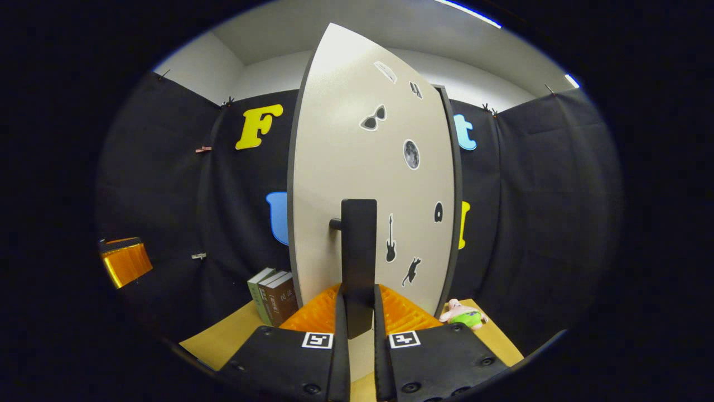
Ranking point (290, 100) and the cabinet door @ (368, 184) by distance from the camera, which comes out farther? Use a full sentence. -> Given point (290, 100) and the cabinet door @ (368, 184), the farther one from the lens is point (290, 100).
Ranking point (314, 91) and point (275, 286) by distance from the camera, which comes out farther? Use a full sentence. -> Given point (314, 91) and point (275, 286), the farther one from the lens is point (275, 286).
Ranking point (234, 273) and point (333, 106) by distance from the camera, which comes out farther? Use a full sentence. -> Given point (234, 273) and point (333, 106), the farther one from the lens is point (234, 273).
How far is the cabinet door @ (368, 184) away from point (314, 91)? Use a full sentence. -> The real-world distance between the cabinet door @ (368, 184) and point (314, 91) is approximately 0.108 m.
